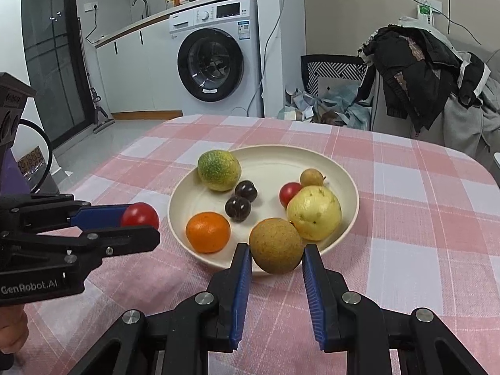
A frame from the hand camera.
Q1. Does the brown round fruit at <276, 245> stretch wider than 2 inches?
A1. No

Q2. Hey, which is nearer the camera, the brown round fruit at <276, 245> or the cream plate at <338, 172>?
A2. brown round fruit

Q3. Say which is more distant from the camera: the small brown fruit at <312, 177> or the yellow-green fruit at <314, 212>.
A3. small brown fruit

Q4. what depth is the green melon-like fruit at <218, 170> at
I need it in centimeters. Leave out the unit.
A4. 25.5

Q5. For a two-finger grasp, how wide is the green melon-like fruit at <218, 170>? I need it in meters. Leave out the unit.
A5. 0.051

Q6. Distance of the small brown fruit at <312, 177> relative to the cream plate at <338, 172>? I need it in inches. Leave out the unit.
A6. 1.3

